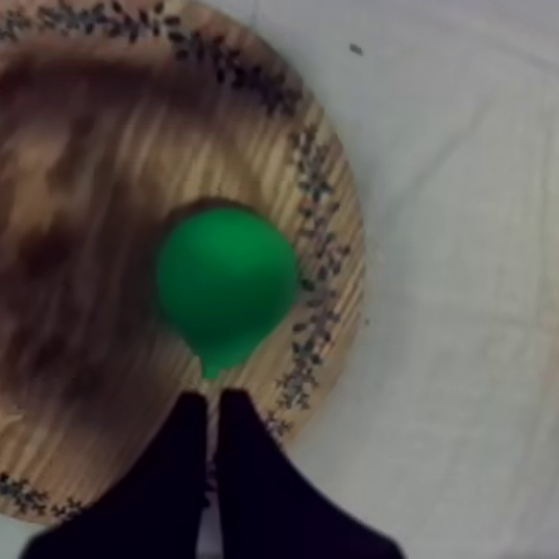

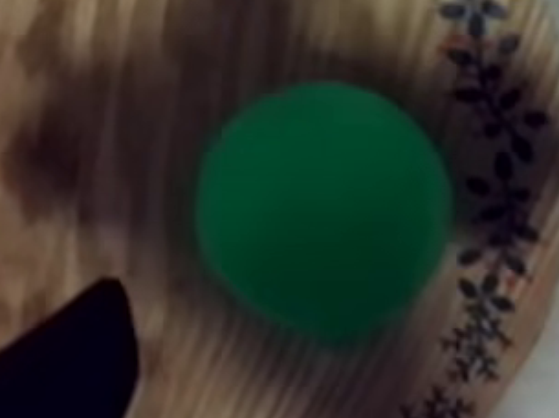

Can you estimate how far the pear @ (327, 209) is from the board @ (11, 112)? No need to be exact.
117 mm

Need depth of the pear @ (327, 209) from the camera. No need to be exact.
161 mm

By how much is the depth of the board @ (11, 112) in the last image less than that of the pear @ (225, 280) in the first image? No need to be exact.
42 mm

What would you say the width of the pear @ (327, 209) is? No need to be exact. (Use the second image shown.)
61 mm

